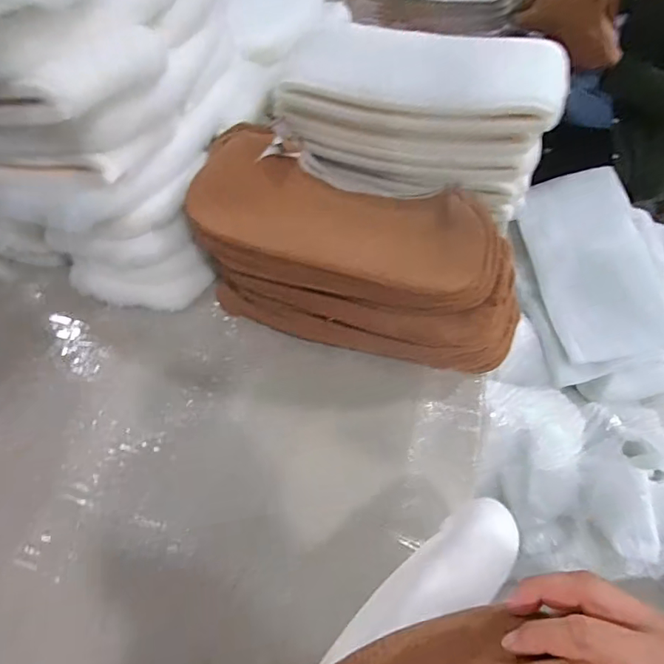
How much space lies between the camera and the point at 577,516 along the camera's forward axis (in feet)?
3.465

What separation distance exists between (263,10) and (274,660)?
120.7cm

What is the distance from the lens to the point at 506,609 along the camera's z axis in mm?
330

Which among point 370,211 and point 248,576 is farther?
point 370,211

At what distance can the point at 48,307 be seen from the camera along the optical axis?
86.3 cm

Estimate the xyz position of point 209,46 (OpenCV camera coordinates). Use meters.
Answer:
(-0.189, -0.442, 0.757)

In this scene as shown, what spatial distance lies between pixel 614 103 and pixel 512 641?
153.0 centimetres

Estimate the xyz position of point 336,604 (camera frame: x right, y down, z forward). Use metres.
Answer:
(0.006, 0.336, 0.603)

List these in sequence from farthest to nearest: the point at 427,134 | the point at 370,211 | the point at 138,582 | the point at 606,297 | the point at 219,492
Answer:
1. the point at 606,297
2. the point at 427,134
3. the point at 370,211
4. the point at 219,492
5. the point at 138,582

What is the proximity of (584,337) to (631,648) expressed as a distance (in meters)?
1.109

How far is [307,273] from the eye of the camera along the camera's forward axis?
2.345 feet

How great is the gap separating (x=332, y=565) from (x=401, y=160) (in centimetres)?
67.7

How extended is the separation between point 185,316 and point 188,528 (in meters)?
0.355

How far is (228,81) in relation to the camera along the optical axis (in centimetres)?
81.4

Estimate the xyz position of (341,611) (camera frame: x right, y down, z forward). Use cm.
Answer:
(1.1, 34.2, 59.9)

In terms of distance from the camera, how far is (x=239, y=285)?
2.562ft

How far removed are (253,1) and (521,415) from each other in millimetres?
1095

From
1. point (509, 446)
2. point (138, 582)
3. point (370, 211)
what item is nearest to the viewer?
point (138, 582)

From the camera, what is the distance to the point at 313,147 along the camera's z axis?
0.915 metres

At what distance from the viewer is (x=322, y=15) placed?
1.095 metres

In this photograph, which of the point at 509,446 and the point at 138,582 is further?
the point at 509,446

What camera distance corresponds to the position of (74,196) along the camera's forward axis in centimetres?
63.8
